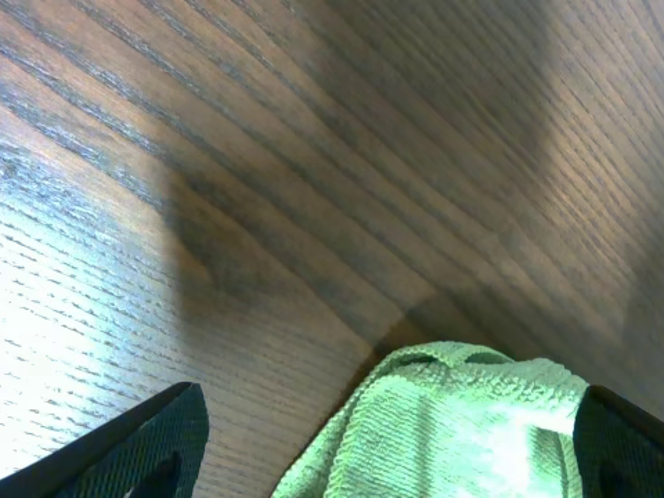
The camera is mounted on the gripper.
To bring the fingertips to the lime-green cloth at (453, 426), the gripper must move 0.03 m right, 0.07 m down and 0.06 m forward.
